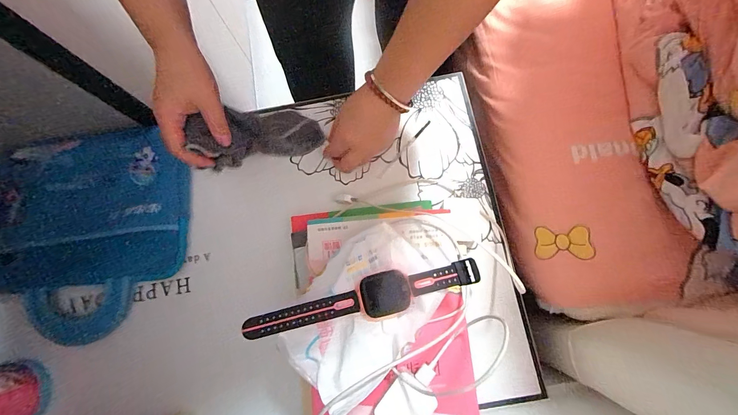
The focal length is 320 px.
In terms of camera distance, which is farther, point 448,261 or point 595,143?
point 595,143

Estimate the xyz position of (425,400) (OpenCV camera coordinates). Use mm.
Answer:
(55, 188, 309)

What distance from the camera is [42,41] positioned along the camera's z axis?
1.035 ft

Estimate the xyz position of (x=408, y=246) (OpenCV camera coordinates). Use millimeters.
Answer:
(42, 41, 334)

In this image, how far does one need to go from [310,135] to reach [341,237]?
0.17 metres

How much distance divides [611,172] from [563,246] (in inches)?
4.27

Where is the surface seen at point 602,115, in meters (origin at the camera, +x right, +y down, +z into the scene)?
(0.318, -0.126, 0.434)

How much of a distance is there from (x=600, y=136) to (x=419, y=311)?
346mm

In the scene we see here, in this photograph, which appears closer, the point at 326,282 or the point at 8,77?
the point at 326,282

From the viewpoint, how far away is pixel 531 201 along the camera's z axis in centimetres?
43.6

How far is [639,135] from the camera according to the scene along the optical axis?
0.41 metres

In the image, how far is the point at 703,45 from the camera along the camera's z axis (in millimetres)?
365

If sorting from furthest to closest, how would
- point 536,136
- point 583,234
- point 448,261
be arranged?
point 536,136, point 583,234, point 448,261

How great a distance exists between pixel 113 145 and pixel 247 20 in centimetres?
79.6

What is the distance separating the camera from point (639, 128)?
0.41m

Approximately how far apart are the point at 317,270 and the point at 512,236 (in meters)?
0.28

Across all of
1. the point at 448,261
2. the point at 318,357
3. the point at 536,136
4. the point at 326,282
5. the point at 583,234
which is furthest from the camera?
the point at 536,136

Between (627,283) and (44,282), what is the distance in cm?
73.7

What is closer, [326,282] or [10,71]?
[326,282]

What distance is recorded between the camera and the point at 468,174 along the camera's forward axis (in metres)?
0.44

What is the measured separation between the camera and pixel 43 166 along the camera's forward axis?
0.45 meters

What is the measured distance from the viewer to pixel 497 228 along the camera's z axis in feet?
1.37

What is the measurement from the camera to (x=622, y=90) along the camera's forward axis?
439 millimetres
